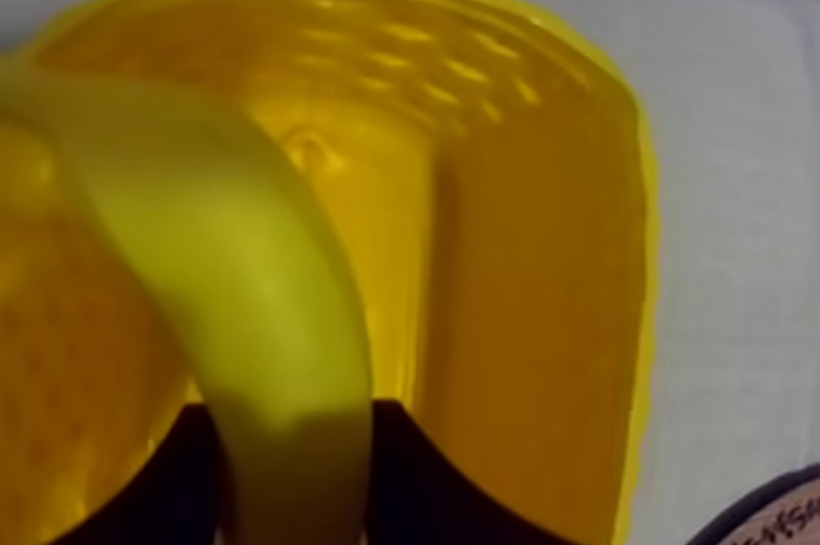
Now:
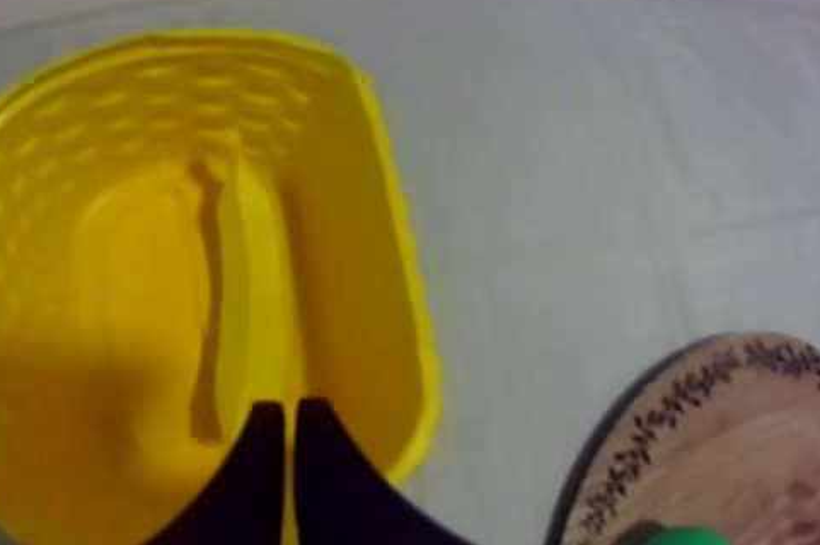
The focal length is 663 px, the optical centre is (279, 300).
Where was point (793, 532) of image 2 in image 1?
out of view
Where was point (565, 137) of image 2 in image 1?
[767, 185]
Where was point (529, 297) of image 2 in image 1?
[678, 378]
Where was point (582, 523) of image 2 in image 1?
out of view
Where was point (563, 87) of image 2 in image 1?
[779, 120]
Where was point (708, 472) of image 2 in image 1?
out of view
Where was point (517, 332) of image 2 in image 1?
[653, 418]
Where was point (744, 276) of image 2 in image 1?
out of view
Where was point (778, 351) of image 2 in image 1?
out of view
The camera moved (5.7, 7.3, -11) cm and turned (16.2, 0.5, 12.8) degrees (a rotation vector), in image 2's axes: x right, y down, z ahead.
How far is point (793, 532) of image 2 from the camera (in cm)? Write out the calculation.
In image 1: out of view, so can't triangulate
Estimated depth ≈ 32.6 cm
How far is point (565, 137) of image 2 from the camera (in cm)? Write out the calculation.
In image 1: (767, 185)
Lens distortion: too large to triangulate
Estimated depth ≈ 40.7 cm
